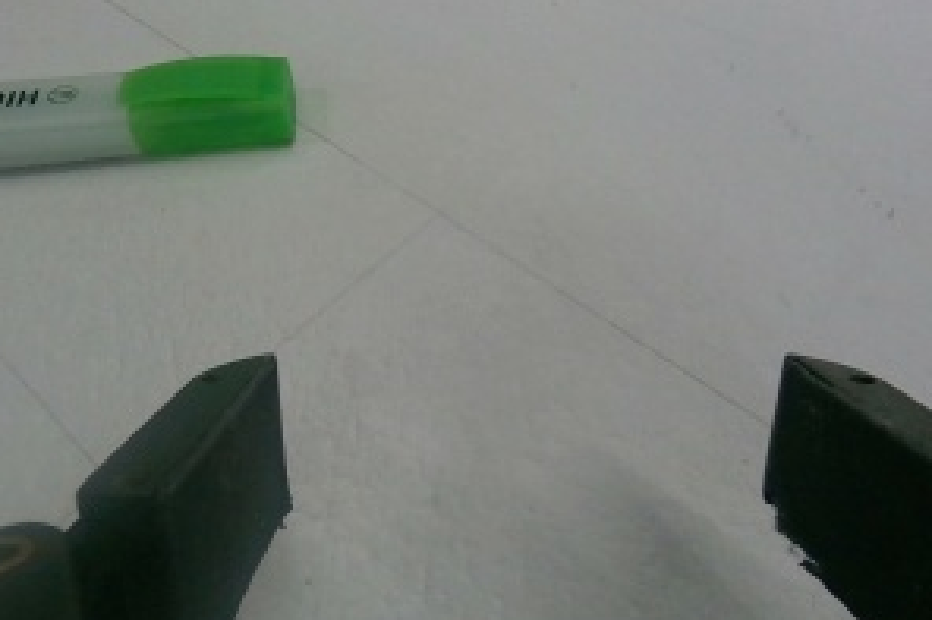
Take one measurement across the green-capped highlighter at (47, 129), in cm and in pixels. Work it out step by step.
Real size ~ 2.2 cm
Edge pixels: (43, 80), (50, 165)
Size in the image = sqrt((50 - 43)**2 + (165 - 80)**2) = 85 px
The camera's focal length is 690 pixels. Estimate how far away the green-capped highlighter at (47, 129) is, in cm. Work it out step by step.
Distance = focal length * real size / size in the image = 690 * 2.2 / 85 = 17.9 cm
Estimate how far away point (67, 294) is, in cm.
15.6
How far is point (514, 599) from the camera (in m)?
0.12
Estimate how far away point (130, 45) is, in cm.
20.7
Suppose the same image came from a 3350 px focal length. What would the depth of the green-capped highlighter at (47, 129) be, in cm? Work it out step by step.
Distance = focal length * real size / size in the image = 3350 * 2.2 / 85 = 86.7 cm
